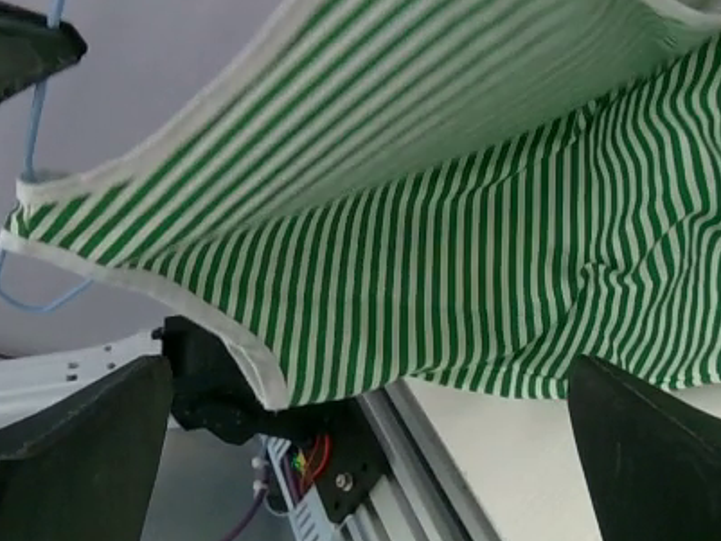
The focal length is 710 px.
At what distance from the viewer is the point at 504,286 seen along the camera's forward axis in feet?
1.361

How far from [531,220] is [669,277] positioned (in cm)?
9.1

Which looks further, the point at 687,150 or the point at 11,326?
the point at 11,326

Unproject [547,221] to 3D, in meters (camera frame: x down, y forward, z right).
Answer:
(-0.029, 0.418, 0.111)

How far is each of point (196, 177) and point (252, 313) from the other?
0.090m

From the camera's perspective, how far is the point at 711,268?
0.334 meters

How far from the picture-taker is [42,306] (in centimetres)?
79.6

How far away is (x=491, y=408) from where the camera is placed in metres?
0.451

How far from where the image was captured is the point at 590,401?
0.434ft

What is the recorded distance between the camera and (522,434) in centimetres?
42.6

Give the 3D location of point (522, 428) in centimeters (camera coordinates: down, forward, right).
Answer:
(9.7, 42.7, 9.9)

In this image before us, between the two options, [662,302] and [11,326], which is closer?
[662,302]

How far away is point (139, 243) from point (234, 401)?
20.8cm

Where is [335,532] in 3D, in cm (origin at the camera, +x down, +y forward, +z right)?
(20.1, 53.5, -1.9)

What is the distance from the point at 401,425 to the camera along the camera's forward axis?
0.524 metres

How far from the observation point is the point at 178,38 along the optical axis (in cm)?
70.4

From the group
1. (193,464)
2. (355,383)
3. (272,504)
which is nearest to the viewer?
(355,383)

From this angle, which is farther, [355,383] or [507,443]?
[507,443]

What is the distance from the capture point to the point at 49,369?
519 millimetres

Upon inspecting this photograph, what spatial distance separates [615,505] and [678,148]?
0.996 ft

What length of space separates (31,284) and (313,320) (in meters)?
0.518

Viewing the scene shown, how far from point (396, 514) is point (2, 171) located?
522 millimetres

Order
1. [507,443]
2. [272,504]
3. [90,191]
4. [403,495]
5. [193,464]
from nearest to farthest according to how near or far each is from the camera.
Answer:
1. [90,191]
2. [507,443]
3. [403,495]
4. [272,504]
5. [193,464]
